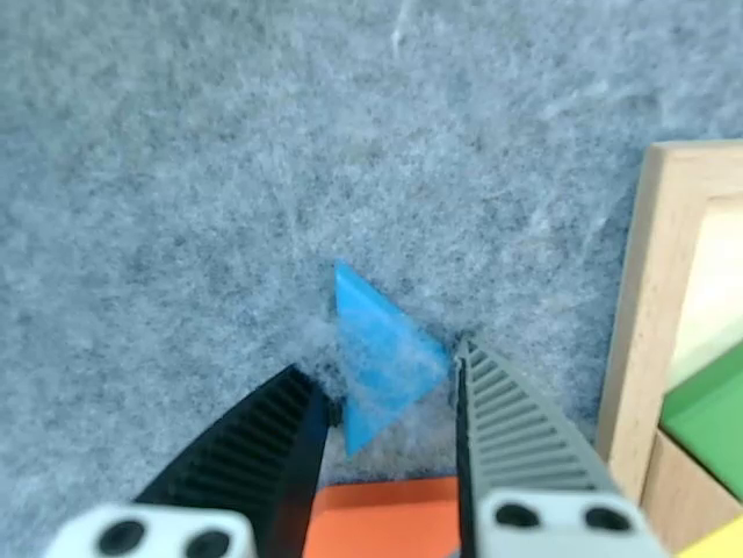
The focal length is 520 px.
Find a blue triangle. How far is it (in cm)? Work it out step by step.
Pixel: (392, 363)
Edges: (340, 358), (445, 351)
Apparent size = sqrt((445 - 340)**2 + (358 - 351)**2) = 105 px
Physical size ~ 2.4 cm
Depth = focal length * physical size / apparent size = 520 * 2.4 / 105 = 11.9 cm
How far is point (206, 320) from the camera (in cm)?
11.8
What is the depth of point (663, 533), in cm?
12.9
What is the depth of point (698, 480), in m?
0.122
